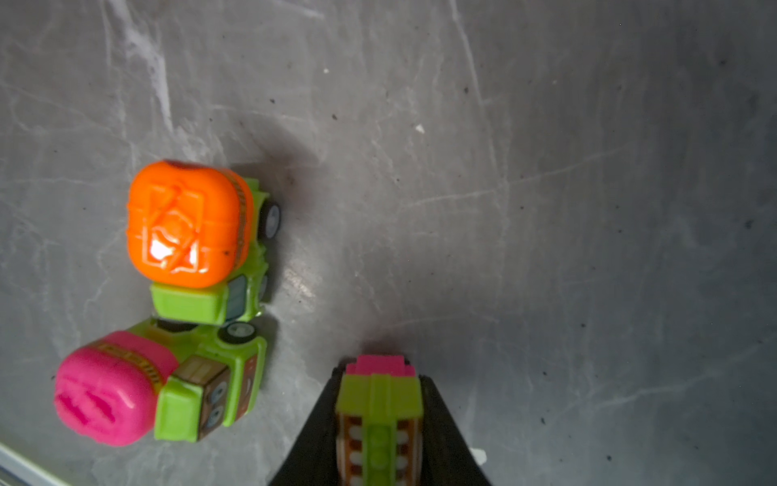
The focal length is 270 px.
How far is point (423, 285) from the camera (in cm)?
10.4
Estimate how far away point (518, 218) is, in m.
0.099
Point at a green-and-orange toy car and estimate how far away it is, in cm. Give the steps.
Pixel: (203, 216)
Edge pixels: (189, 322), (209, 167)
Size in the image = sqrt((209 - 189)^2 + (322 - 167)^2) = 156 px
Actual size ≈ 4.1 cm
Depth = focal length * actual size / size in the image = 270 * 4.1 / 156 = 7.1 cm
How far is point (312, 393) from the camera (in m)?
0.113
